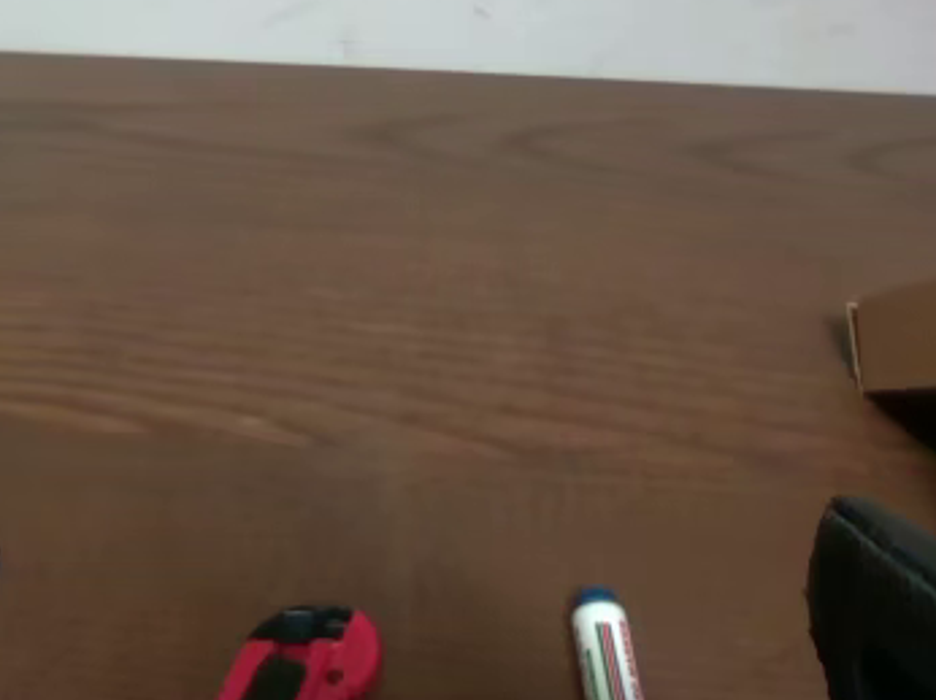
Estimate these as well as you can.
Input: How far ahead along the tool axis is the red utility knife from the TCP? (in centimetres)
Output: 9.1 cm.
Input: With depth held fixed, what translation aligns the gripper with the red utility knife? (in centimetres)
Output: 2.3 cm left, 14.1 cm down.
